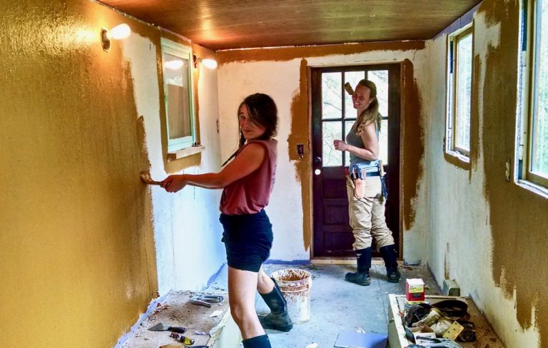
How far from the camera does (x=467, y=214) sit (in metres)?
2.83

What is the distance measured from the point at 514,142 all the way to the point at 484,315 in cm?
102

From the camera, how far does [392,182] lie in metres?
4.20

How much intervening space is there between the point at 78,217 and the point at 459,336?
1.87 meters

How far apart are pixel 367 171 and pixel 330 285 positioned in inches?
39.5

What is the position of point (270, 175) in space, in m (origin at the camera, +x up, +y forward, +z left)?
(-0.01, 2.32, 0.02)

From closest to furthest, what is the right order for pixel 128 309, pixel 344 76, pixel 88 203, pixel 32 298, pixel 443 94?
pixel 32 298 → pixel 88 203 → pixel 128 309 → pixel 443 94 → pixel 344 76

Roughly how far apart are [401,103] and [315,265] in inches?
65.6

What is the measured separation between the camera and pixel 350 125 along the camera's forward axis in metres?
4.16

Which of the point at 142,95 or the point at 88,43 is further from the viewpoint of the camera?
the point at 142,95

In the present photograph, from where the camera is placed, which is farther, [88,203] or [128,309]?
[128,309]

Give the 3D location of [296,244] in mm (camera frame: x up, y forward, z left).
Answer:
(-669, 4352, -212)

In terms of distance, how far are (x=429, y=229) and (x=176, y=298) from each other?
2.29 metres

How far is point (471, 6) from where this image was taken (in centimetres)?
262

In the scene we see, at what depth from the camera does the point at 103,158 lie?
2.19 metres

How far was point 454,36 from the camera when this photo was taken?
127 inches

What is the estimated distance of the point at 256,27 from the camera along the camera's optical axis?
3.10 meters

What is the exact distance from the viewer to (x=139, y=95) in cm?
260

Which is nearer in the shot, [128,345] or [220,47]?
[128,345]

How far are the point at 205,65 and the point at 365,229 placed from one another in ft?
5.98

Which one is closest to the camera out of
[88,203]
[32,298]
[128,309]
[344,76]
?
[32,298]

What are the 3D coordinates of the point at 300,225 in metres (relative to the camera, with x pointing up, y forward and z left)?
(-0.48, 4.31, -0.24)

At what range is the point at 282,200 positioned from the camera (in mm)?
4309
